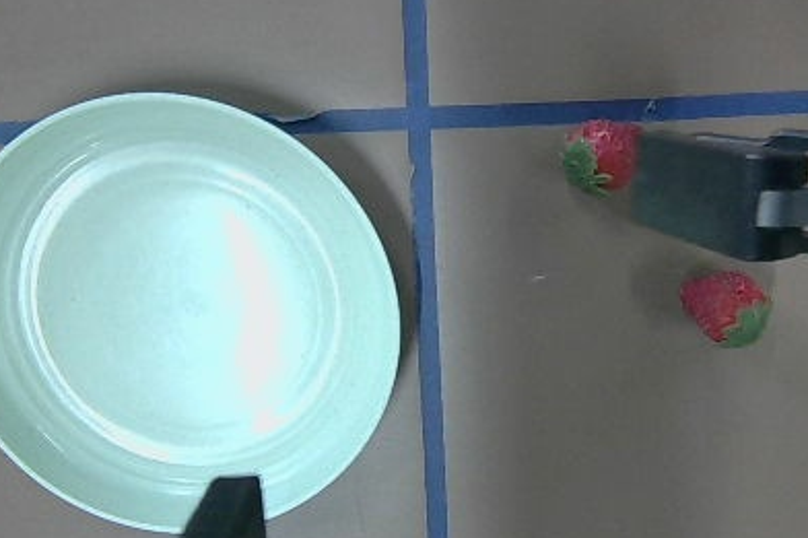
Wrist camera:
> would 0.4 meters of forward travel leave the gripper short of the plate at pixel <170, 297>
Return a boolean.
false
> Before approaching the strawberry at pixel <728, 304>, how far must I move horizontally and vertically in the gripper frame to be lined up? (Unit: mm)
87 millimeters to the right, 29 millimeters down
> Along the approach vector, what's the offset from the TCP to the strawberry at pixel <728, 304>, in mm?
~248 millimeters
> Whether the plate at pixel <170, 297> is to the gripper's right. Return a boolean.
false
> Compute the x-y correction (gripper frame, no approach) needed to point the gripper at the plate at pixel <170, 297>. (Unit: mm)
157 millimeters to the left, 32 millimeters down
